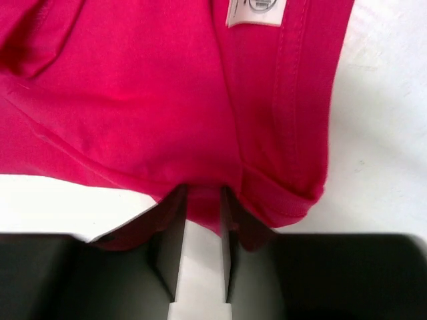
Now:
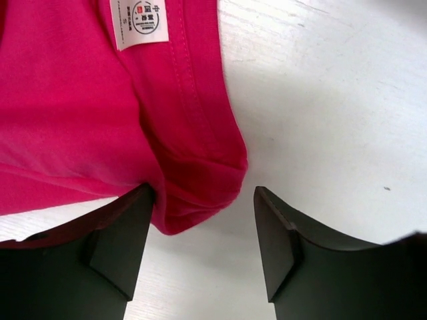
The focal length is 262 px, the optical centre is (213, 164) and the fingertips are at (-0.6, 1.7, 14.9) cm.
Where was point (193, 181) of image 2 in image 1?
[258, 199]
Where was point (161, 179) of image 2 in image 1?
[237, 187]
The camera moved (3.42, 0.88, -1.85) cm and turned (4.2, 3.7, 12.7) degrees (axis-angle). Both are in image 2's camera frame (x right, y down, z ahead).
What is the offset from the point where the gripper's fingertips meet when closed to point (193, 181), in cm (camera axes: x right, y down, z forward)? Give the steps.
Same point in image 1: (258, 199)
Lens distortion: small
With the camera's turn undone = (258, 199) rotated by (-4.2, -3.7, -12.7) degrees = (250, 209)
Parallax in x = 250 − 193 = 57 px
Pixels from centre = 250 − 213 = 37 px
Depth = (focal length × move right − pixels from centre × move ahead) ÷ parallax = (262 × 3.42 − 37 × (-1.85)) ÷ 57 = (896.04 − (-68.45)) ÷ 57 = 964.49 ÷ 57 = 16.9 cm
Right of the camera = (x − centre x) × depth ÷ focal length = (193 − 213) × 16.9 ÷ 262 = -1.3 cm
Down from the camera = (y − centre y) × depth ÷ focal length = (181 − 164) × 16.9 ÷ 262 = 1.1 cm
From the fingertips = (right, down, depth) − fingertips = (-1.3, 1.1, 16.9) − (-0.6, 1.7, 14.9) = (-0.7, -0.6, 2.0) cm
If I closed now, would that point be between the fingertips? no
